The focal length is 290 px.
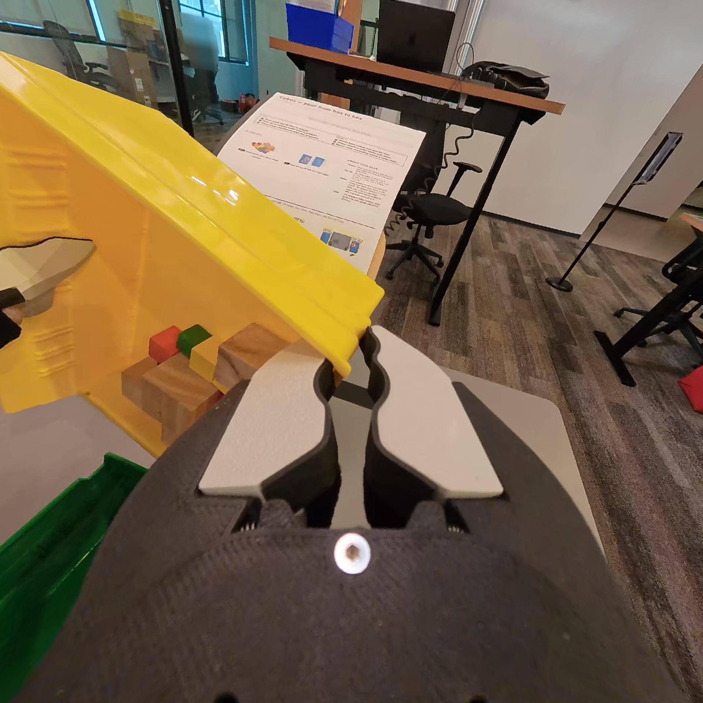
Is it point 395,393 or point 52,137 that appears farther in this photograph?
point 52,137

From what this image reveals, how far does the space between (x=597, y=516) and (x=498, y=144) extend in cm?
396.1

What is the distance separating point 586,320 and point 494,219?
228.5 centimetres

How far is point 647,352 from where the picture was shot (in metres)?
2.229

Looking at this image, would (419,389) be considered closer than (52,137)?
Yes

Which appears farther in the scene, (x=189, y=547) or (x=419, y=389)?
(x=419, y=389)

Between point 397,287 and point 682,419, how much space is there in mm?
1918

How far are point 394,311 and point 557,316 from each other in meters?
1.407

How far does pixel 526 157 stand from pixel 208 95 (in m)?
4.734

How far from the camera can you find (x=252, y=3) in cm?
385.4

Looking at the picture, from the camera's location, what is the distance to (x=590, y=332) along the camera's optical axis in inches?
90.73

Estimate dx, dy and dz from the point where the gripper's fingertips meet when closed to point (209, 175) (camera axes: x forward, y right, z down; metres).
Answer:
(0.010, -0.074, -0.082)

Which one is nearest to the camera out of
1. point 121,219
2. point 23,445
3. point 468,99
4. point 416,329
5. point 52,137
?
point 52,137

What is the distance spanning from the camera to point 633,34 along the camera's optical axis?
281.1 centimetres

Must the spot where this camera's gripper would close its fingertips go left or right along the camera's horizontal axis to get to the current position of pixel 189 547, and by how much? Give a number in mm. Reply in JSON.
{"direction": "left", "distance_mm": 30}

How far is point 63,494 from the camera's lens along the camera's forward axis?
30.4cm

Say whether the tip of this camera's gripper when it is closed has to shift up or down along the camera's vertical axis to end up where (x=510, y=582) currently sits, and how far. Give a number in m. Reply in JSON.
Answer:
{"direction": "down", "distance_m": 0.046}

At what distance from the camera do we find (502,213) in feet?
13.198

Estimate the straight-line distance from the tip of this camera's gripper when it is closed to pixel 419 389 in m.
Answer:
0.061

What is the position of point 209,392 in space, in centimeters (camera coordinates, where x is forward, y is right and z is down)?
(23.6, -11.4, 3.3)

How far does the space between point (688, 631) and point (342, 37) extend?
102.45 inches

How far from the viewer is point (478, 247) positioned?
3194 millimetres

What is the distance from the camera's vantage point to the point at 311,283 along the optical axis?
12.7 cm

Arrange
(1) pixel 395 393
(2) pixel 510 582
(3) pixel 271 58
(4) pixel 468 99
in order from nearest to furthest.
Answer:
(2) pixel 510 582
(1) pixel 395 393
(4) pixel 468 99
(3) pixel 271 58

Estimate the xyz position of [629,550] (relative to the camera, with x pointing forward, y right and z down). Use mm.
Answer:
(1148, 1084, 775)

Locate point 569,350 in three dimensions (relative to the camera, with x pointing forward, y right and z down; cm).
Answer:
(208.0, 153.8, -0.9)

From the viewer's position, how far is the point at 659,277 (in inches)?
135.61
